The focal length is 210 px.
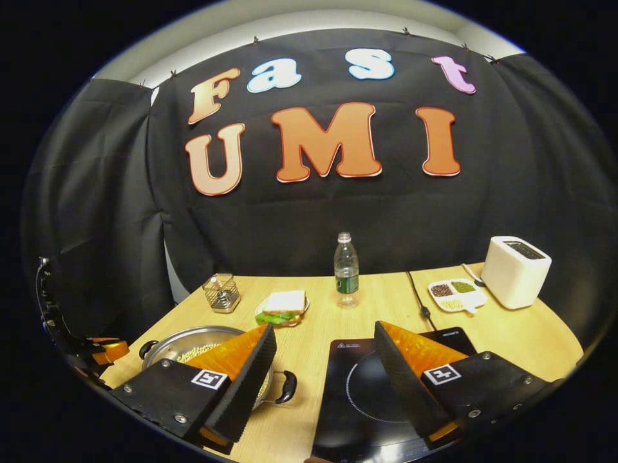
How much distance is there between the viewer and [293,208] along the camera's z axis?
28.37 inches

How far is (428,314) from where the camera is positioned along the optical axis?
1.240 feet

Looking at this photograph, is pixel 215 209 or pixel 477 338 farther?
pixel 215 209

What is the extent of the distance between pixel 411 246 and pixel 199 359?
727 millimetres

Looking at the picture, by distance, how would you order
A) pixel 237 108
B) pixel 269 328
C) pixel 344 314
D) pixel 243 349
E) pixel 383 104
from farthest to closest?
pixel 237 108, pixel 383 104, pixel 344 314, pixel 269 328, pixel 243 349

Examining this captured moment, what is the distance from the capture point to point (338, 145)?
2.061ft

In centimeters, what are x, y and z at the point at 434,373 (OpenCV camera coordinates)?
(5.5, 7.2, 5.7)

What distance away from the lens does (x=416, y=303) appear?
18.27 inches

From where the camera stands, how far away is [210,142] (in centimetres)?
70.5

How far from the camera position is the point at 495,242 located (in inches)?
15.34

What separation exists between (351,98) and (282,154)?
0.345 meters

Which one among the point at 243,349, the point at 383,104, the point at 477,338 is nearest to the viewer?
the point at 243,349

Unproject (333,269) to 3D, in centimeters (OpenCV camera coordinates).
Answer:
(8.9, 16.2, 75.5)

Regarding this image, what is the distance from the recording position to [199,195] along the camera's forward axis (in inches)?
30.91

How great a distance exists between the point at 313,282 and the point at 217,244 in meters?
0.459

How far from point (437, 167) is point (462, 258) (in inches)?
16.04

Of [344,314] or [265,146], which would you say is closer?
[344,314]

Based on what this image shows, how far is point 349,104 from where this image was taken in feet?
1.897

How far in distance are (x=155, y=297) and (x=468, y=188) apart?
4.649ft

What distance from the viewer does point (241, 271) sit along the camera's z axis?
84.6cm

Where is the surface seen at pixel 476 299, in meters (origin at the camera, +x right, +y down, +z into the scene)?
(0.431, 0.200, 0.372)

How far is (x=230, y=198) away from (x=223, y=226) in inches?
5.40

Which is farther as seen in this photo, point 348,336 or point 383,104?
point 383,104
